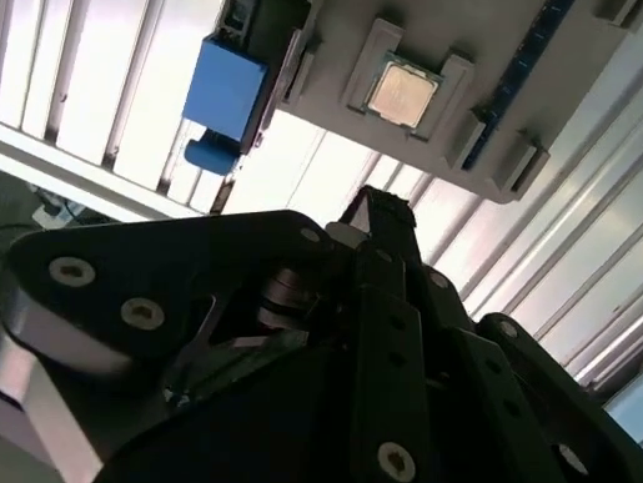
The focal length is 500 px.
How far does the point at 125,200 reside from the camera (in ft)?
1.212

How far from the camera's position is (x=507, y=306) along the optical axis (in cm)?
39.2

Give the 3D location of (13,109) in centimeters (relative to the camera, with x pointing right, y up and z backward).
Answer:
(-20.4, 8.8, -33.8)

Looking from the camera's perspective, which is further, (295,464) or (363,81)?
(363,81)

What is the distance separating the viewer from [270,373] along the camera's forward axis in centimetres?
7.8

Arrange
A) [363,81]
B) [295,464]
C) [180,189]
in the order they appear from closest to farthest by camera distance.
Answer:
1. [295,464]
2. [363,81]
3. [180,189]

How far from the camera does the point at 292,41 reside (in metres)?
0.157

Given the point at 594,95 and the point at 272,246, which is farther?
the point at 594,95

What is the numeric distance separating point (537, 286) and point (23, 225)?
140.4cm

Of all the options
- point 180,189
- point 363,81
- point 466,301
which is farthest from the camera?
point 466,301

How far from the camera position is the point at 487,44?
0.933 ft

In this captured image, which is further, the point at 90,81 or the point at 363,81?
the point at 90,81

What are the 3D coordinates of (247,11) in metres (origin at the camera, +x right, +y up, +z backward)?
(-0.022, 0.069, -0.150)

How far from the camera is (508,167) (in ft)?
1.010

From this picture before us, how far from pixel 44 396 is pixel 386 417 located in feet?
0.158

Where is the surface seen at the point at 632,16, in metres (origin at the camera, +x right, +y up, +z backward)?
(0.165, 0.119, -0.254)

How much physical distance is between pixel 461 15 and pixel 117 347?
0.903 feet

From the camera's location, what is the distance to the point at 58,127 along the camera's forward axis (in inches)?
13.67

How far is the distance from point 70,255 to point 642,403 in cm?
44.7

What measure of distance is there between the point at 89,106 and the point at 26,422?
298mm

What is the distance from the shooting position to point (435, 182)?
34.2 cm

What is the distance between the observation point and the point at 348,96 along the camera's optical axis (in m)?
0.297

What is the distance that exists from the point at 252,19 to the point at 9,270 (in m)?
0.110
